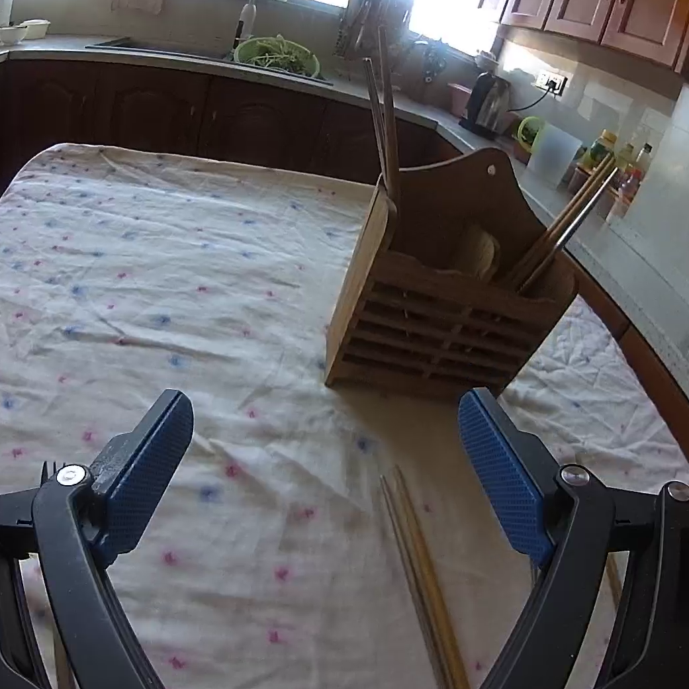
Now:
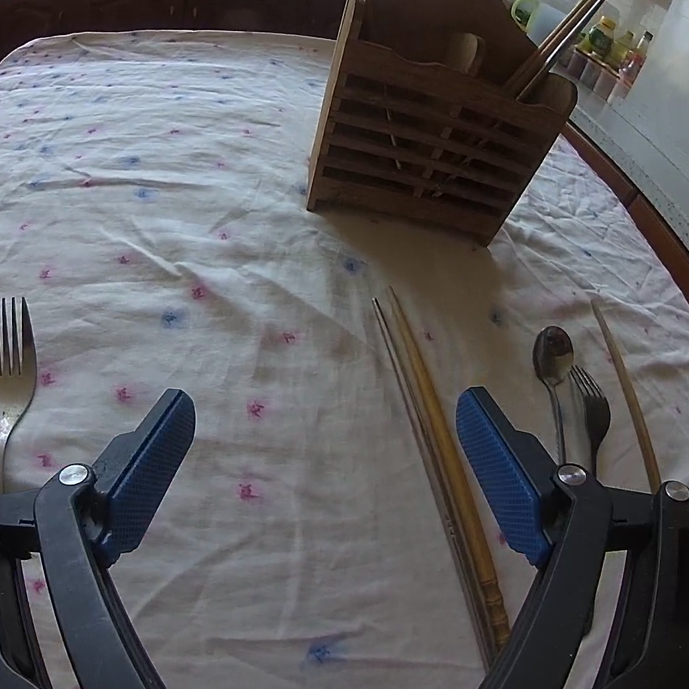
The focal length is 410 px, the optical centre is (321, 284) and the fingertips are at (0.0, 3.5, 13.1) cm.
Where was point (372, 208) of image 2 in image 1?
[384, 385]
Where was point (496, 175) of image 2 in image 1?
[497, 358]
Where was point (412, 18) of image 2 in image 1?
[433, 209]
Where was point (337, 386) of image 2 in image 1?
[349, 554]
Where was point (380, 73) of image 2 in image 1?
[403, 280]
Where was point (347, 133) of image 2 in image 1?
[368, 328]
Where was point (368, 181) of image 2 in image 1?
[383, 366]
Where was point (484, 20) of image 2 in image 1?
[499, 206]
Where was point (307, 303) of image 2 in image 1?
[325, 483]
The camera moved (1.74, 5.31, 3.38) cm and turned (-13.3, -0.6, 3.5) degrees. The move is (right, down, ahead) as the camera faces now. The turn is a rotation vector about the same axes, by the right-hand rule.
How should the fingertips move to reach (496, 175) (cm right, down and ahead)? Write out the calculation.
In image 1: (497, 358)
Lens distortion: too large to triangulate
Depth by eye: about 24.6 cm
Right of the camera: about 11.5 cm
Down from the camera: about -7.2 cm
Offset = (right, down, depth) - fingertips = (11.5, -7.2, 24.6) - (0.0, 3.5, 13.1) = (11.5, -10.7, 11.5) cm
Is that point where the fingertips would close? no
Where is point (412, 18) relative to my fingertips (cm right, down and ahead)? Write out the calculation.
In image 1: (433, 209)
Lens distortion: too large to triangulate
Depth by eye: about 22.0 cm
Right of the camera: about 5.9 cm
Down from the camera: about -17.2 cm
Offset = (right, down, depth) - fingertips = (5.9, -17.2, 22.0) - (0.0, 3.5, 13.1) = (5.9, -20.7, 8.9) cm
Is that point where the fingertips would close? no
